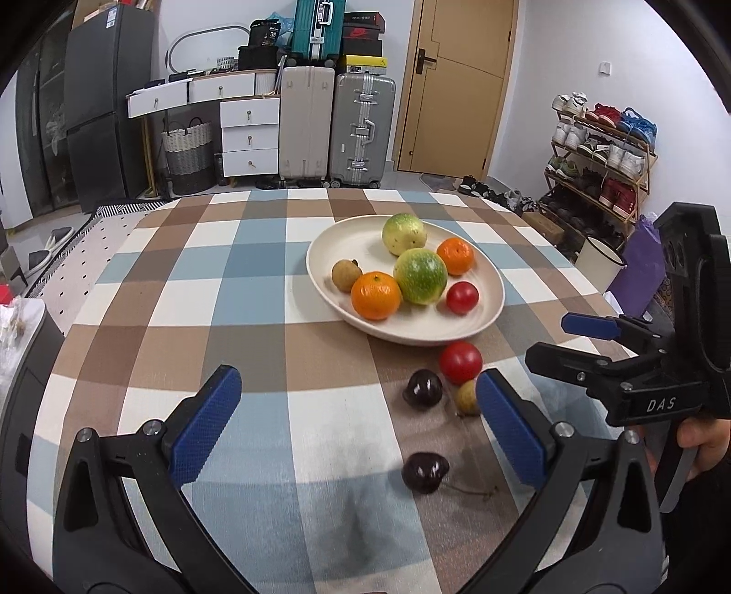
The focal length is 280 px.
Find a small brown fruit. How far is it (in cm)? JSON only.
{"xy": [466, 398], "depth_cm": 18.9}
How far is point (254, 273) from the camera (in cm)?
30.7
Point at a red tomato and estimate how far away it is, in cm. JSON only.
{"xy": [463, 297], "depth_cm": 26.9}
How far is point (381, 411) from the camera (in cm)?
19.8
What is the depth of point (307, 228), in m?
0.398
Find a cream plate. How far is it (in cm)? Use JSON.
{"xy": [366, 242], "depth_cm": 36.4}
